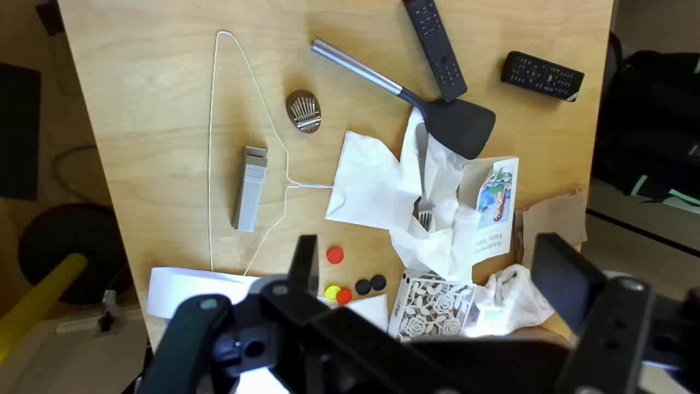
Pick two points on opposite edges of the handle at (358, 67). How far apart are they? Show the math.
Actual size ≈ 15.9 cm
Opposite edges: (312, 42), (401, 90)
Size in pixels = √((401 − 312)² + (90 − 42)²) = 101 px
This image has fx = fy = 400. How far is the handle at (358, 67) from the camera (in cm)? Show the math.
Depth = focal length × actual size ÷ size in pixels = 400 × 15.9 ÷ 101 = 63.0 cm
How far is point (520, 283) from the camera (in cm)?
80.7
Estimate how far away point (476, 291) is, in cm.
81.0
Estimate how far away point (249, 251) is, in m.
0.70
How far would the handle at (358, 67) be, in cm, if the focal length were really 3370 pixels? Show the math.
Depth = focal length × actual size ÷ size in pixels = 3370 × 15.9 ÷ 101 = 530.5 cm
